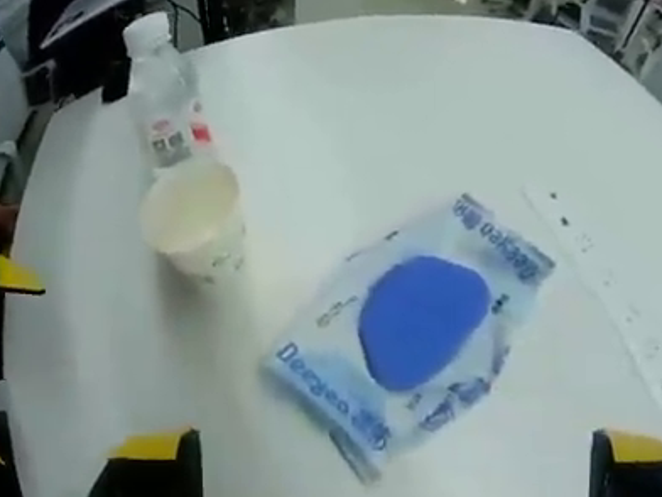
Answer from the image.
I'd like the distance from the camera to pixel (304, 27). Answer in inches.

About 20.6 in.

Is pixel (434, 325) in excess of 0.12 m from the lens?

Yes

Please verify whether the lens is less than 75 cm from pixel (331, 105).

Yes

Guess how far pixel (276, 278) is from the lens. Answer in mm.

I'd say 278 mm.

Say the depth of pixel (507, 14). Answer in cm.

Close to 243.7 cm.

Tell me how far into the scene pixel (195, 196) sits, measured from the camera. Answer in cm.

Somewhere near 21.9 cm.

